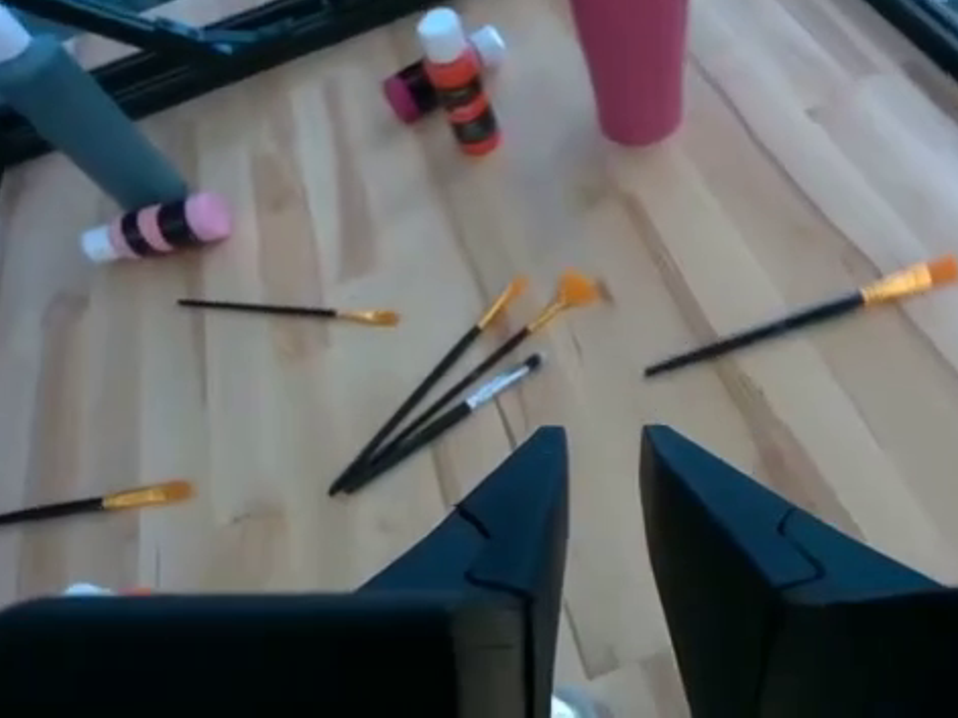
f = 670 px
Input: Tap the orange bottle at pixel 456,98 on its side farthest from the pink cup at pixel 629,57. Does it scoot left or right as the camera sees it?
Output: right
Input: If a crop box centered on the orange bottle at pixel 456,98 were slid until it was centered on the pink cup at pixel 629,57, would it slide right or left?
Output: right
